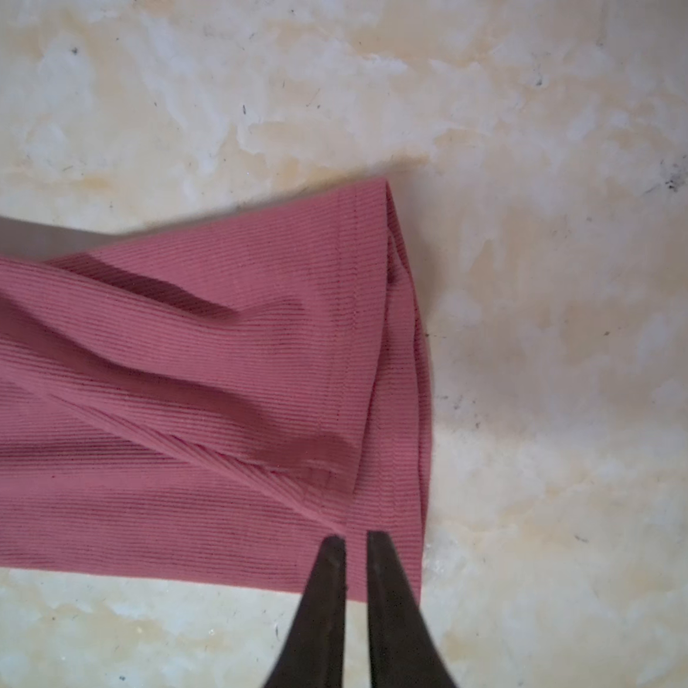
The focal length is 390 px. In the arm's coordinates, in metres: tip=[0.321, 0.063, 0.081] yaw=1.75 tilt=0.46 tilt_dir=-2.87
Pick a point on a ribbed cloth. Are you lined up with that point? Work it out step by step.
Ribbed cloth: pixel (150, 406)
Where the gripper would land: (356, 488)
Offset right in the image ≈ -0.070 m
Offset up in the image ≈ 0.030 m
Image right, in the arm's axes = (cos(yaw), sin(yaw)) = (cos(1.75), sin(1.75)) = (-0.178, 0.984)
Image up, in the arm's axes = (-sin(yaw), cos(yaw)) = (-0.984, -0.178)
Move = offset right × image right + offset up × image up = -0.070 × (-0.178, 0.984) + 0.030 × (-0.984, -0.178) = (-0.017, -0.074) m
Target = tip + move = (0.321, 0.063) + (-0.017, -0.074) = (0.304, -0.011) m
Distance to move = √((-0.017)² + (-0.074)²) = 0.076 m
Lined up (within 0.02 m)? 0.076 ≥ 0.02, so no
